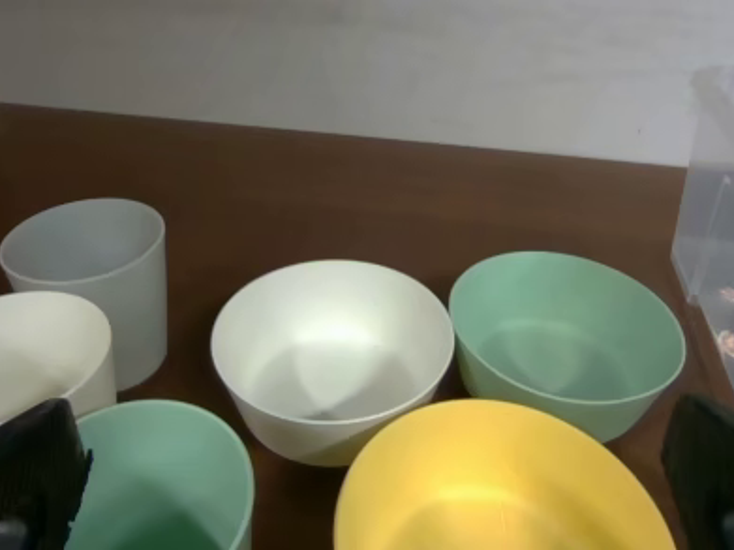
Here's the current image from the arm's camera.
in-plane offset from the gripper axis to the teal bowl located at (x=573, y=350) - 11.3 cm right; 15.9 cm down
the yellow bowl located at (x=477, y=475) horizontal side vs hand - Right
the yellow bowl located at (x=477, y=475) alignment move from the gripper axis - 4.2 cm right; 14.8 cm down
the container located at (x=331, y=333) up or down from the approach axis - Down
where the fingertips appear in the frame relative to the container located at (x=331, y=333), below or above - Below
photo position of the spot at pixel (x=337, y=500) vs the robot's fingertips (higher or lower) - Lower
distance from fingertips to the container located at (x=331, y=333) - 26.5 cm
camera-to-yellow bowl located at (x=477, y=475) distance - 26.6 cm
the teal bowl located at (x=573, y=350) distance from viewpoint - 36.1 cm
